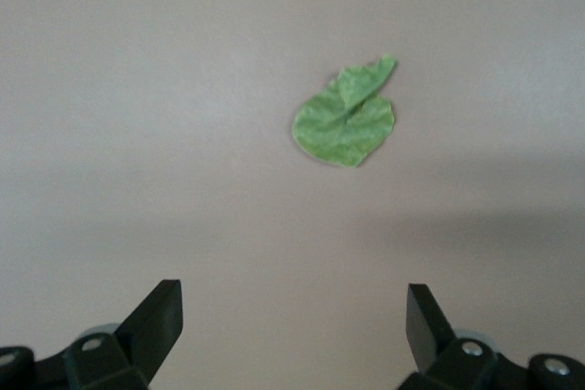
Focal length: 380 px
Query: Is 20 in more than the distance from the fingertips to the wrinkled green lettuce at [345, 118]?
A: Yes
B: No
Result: A
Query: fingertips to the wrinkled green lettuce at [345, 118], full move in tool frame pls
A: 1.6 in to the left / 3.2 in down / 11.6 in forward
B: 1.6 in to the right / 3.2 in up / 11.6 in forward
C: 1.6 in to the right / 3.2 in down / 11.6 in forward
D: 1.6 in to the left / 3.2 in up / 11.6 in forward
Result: B
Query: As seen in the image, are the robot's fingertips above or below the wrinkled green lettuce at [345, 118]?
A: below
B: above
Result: A
